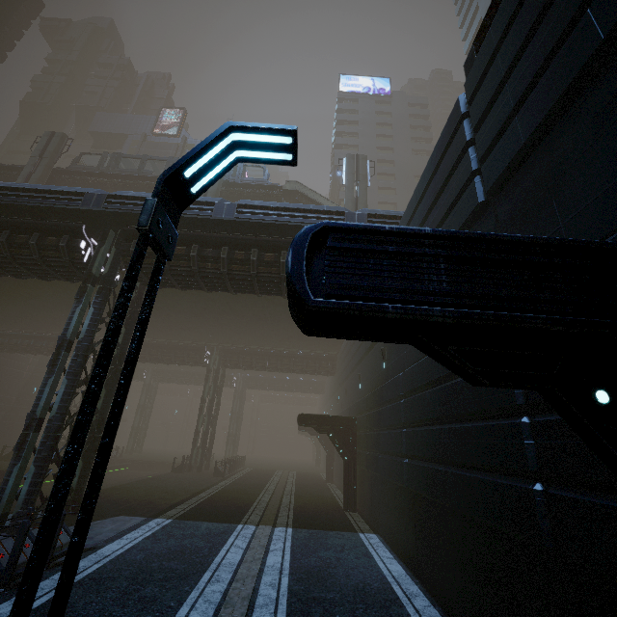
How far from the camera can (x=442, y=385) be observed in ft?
25.4

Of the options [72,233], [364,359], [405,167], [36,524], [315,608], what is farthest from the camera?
[405,167]

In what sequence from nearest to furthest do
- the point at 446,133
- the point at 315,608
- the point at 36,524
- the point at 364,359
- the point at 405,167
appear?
the point at 315,608
the point at 446,133
the point at 36,524
the point at 364,359
the point at 405,167

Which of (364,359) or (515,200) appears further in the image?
(364,359)

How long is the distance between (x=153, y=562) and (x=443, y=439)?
28.6ft

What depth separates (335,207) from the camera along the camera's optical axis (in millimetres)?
14906

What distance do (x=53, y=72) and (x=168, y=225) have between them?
10386 centimetres

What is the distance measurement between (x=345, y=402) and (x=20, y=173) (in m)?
39.6

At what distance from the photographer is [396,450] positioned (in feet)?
35.5

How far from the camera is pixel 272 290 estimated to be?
15.4 metres

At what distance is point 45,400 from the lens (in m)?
11.6

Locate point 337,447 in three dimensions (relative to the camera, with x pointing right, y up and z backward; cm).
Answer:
(174, -823, -1823)

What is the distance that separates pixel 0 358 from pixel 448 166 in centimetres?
4990

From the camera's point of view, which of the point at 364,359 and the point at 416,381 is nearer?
the point at 416,381

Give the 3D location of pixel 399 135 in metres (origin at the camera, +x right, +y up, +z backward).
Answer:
(15.86, 30.13, -53.72)

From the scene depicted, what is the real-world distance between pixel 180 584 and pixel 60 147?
127ft

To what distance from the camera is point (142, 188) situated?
31859 millimetres

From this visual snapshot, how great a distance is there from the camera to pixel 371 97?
188 feet

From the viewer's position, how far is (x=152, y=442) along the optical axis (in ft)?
210

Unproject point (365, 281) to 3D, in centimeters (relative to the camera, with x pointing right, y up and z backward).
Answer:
(39, 19, -211)

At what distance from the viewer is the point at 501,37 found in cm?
620

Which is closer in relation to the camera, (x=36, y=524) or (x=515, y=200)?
(x=515, y=200)

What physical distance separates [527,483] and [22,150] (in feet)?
307
